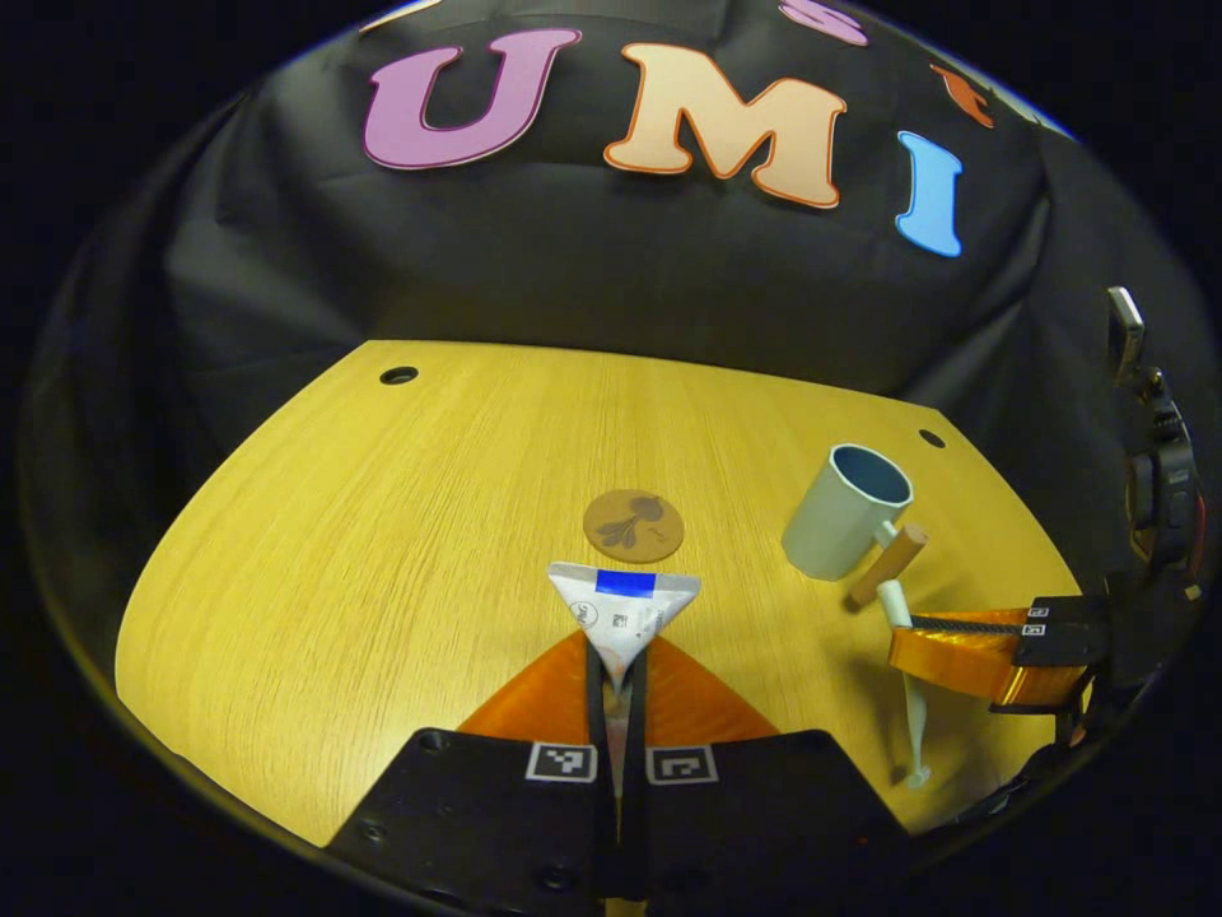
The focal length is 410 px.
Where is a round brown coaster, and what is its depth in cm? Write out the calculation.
Position in the image: (634, 525)
Opposite edges: (583, 526), (684, 526)
Size in pixels = 684 − 583 = 101 px
True size ≈ 8.4 cm
Depth = focal length × true size ÷ size in pixels = 410 × 8.4 ÷ 101 = 34.1 cm
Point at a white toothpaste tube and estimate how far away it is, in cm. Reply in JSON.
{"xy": [624, 609], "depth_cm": 12.6}
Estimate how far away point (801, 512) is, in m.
0.310
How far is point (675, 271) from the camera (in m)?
0.517
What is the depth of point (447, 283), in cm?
49.6
